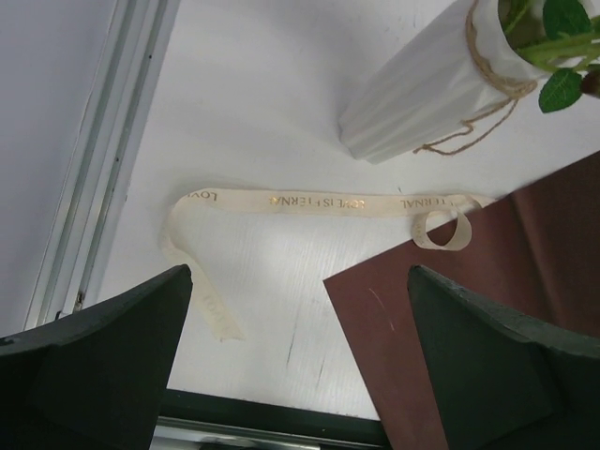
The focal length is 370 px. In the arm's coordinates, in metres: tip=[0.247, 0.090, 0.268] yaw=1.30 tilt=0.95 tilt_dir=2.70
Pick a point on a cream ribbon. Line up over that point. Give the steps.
Cream ribbon: at (236, 201)
Going straight down, the gripper lands at: (246, 256)
Error right in the image: about -0.011 m
Error up in the image: about 0.059 m
Image right, in the arm's axes = (cos(yaw), sin(yaw)) = (cos(1.30), sin(1.30)) = (0.267, 0.964)
Image up, in the arm's axes = (-sin(yaw), cos(yaw)) = (-0.964, 0.267)
Move = error right * image right + error up * image up = -0.011 * (0.267, 0.964) + 0.059 * (-0.964, 0.267) = (-0.060, 0.005) m
New position = tip + move = (0.247, 0.090) + (-0.060, 0.005) = (0.187, 0.095) m
Length of the move = sqrt((-0.060)^2 + 0.005^2) = 0.060 m
Already lined up (within 0.02 m)? 0.060 >= 0.02, so no
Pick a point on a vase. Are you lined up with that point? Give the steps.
Vase: at (429, 88)
Going straight down, the gripper lands at: (246, 256)
Error right in the image: about 0.110 m
Error up in the image: about 0.120 m
Image right, in the arm's axes = (cos(yaw), sin(yaw)) = (cos(1.30), sin(1.30)) = (0.267, 0.964)
Image up, in the arm's axes = (-sin(yaw), cos(yaw)) = (-0.964, 0.267)
Move = error right * image right + error up * image up = 0.110 * (0.267, 0.964) + 0.120 * (-0.964, 0.267) = (-0.086, 0.138) m
New position = tip + move = (0.247, 0.090) + (-0.086, 0.138) = (0.161, 0.228) m
Length of the move = sqrt((-0.086)^2 + 0.138^2) = 0.163 m
Lined up (within 0.02 m)? 0.163 >= 0.02, so no
